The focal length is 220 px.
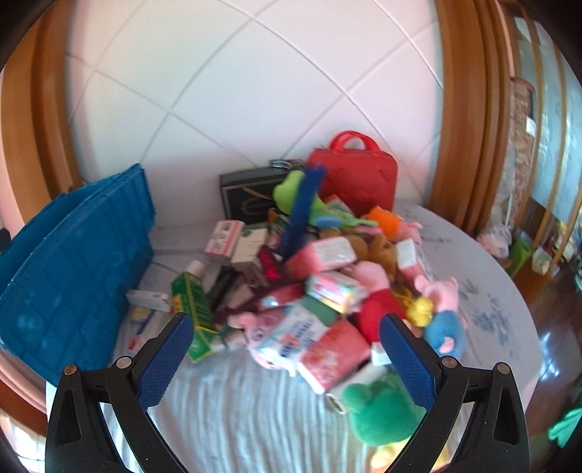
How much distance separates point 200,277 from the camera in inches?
21.71

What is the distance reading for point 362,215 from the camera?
69.2 cm

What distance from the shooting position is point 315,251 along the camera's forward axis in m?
0.369

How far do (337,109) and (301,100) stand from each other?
13.4cm

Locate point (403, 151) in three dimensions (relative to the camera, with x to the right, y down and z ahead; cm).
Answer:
(48.3, -40.1, 78.2)

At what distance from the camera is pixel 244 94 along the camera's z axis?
1.924ft

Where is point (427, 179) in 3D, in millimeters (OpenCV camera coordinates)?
(660, -324, 872)

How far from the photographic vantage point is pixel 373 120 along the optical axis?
694 millimetres

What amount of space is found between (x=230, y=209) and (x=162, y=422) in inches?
23.39

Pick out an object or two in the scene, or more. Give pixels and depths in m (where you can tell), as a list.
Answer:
- blue bin [73,262]
- white-blue packet [291,334]: 0.324 m
- green frog plush [382,415]: 0.203 m
- red packet [331,353]: 0.325 m

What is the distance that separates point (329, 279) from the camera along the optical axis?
37.0 centimetres

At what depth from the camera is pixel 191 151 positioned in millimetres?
665

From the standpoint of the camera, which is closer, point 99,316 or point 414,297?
point 99,316

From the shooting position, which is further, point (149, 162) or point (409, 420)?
point (149, 162)

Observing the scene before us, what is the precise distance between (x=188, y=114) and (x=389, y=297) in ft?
2.490

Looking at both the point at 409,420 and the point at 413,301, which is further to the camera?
the point at 413,301

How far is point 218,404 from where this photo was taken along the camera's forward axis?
305 mm

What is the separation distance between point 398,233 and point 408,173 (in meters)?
0.440
